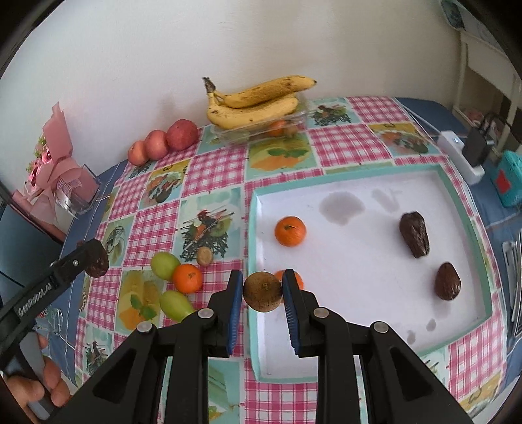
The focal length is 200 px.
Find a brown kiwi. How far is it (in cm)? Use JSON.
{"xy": [261, 287], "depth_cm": 11.6}
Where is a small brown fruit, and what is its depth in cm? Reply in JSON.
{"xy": [204, 256], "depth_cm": 25.1}
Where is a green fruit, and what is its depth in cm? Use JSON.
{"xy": [163, 262], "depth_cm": 24.5}
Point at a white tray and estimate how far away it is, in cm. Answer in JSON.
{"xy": [359, 268], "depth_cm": 20.5}
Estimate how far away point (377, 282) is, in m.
0.191
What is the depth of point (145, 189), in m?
0.397
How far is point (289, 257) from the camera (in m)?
0.236
